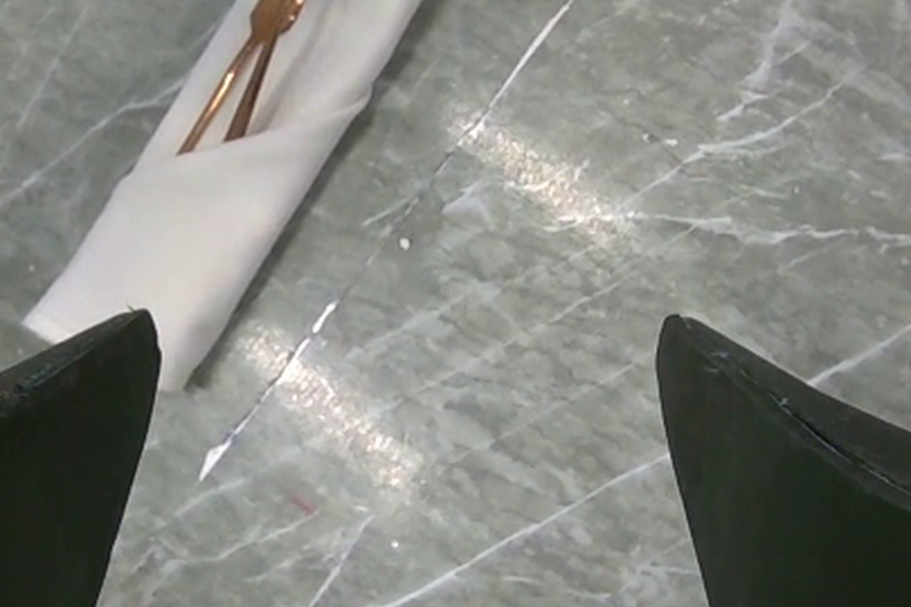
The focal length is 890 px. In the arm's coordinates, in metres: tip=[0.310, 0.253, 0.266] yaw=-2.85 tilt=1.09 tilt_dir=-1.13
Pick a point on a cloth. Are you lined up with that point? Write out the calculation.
Cloth: at (183, 234)
Going straight down, the gripper lands at: (583, 380)
Offset right in the image ≈ -0.182 m
Offset up in the image ≈ 0.067 m
Image right, in the arm's axes = (cos(yaw), sin(yaw)) = (cos(-2.85), sin(-2.85)) = (-0.958, -0.287)
Image up, in the arm's axes = (-sin(yaw), cos(yaw)) = (0.287, -0.958)
Move = offset right × image right + offset up × image up = -0.182 × (-0.958, -0.287) + 0.067 × (0.287, -0.958) = (0.194, -0.012) m
Target = tip + move = (0.310, 0.253) + (0.194, -0.012) = (0.504, 0.241) m
Distance to move = √(0.194² + (-0.012)²) = 0.194 m
Lined up (within 0.02 m)? 0.194 ≥ 0.02, so no
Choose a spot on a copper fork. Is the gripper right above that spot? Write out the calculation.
Copper fork: at (273, 19)
Going straight down, the gripper lands at: (583, 380)
Offset right in the image ≈ -0.145 m
Offset up in the image ≈ 0.176 m
Image right, in the arm's axes = (cos(yaw), sin(yaw)) = (cos(-2.85), sin(-2.85)) = (-0.958, -0.287)
Image up, in the arm's axes = (-sin(yaw), cos(yaw)) = (0.287, -0.958)
Move = offset right × image right + offset up × image up = -0.145 × (-0.958, -0.287) + 0.176 × (0.287, -0.958) = (0.189, -0.127) m
Target = tip + move = (0.310, 0.253) + (0.189, -0.127) = (0.499, 0.126) m
Distance to move = √(0.189² + (-0.127)²) = 0.228 m
Lined up (within 0.02 m)? 0.228 ≥ 0.02, so no
